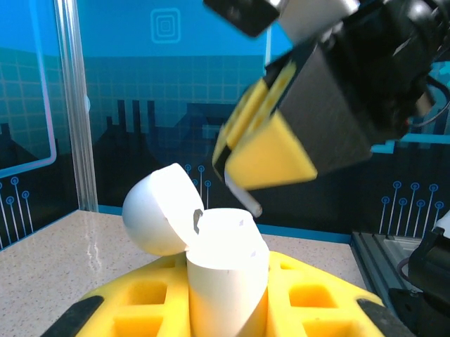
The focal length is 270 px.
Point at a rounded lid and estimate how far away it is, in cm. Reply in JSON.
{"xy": [162, 203], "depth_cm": 7.0}
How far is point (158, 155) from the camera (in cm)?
73.2
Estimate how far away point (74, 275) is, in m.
0.482
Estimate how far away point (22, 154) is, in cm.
61.0
